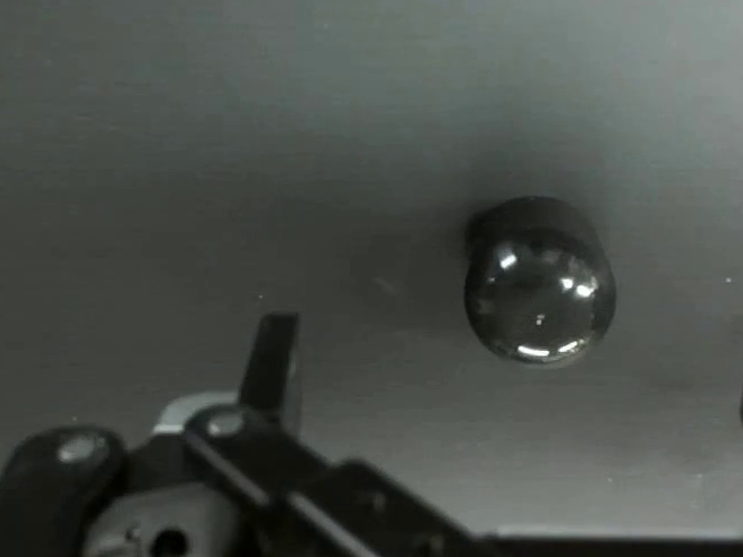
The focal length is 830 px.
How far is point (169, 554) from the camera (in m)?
0.114
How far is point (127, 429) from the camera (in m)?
0.377
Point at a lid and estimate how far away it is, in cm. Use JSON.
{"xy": [538, 301], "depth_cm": 27.0}
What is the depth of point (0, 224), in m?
0.346
